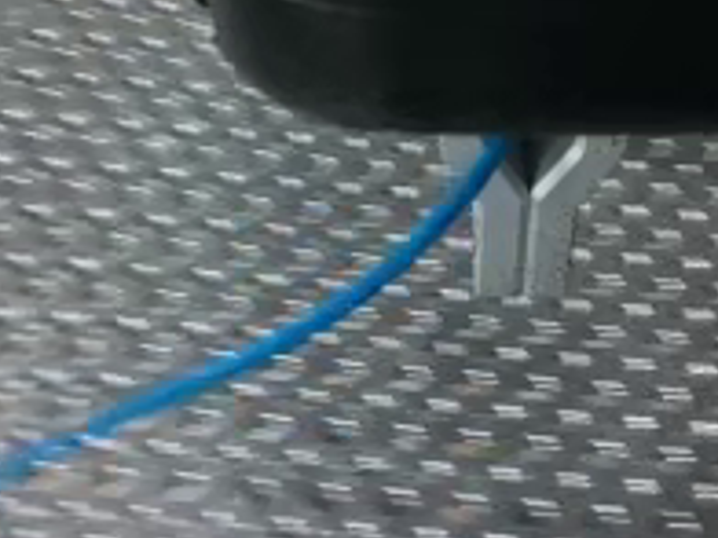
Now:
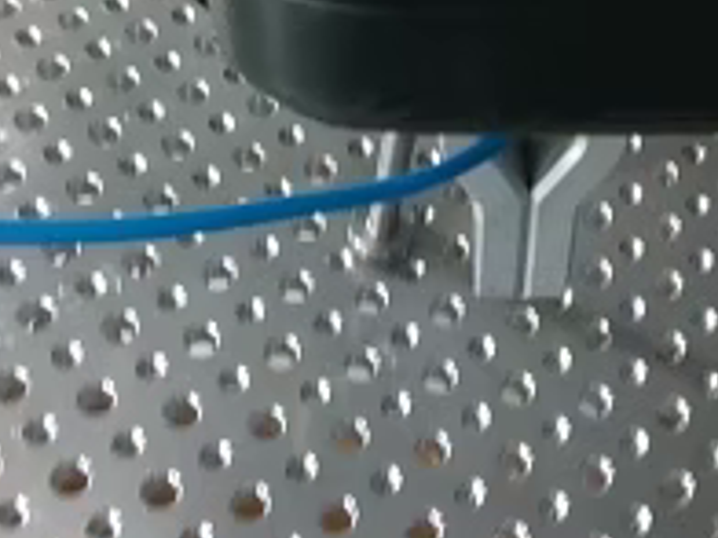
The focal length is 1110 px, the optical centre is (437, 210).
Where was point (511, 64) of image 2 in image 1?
on the gripper
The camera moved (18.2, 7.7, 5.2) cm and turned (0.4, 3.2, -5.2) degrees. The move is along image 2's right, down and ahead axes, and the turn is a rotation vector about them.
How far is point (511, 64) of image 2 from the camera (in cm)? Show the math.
Same point in image 1: it moves with the camera, so can't triangulate
Depth ≈ 8.6 cm
